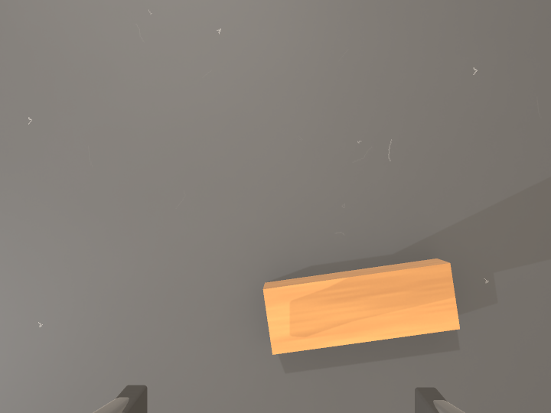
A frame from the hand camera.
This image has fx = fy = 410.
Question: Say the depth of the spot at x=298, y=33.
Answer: About 18.9 cm

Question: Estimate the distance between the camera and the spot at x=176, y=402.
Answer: About 19.0 cm

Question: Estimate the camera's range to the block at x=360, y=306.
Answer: About 17.3 cm

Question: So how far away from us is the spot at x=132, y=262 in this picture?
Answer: About 19.1 cm

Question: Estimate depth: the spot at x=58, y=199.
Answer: About 19.1 cm

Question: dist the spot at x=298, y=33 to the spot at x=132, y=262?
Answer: About 13.1 cm

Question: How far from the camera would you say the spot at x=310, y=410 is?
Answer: About 18.8 cm

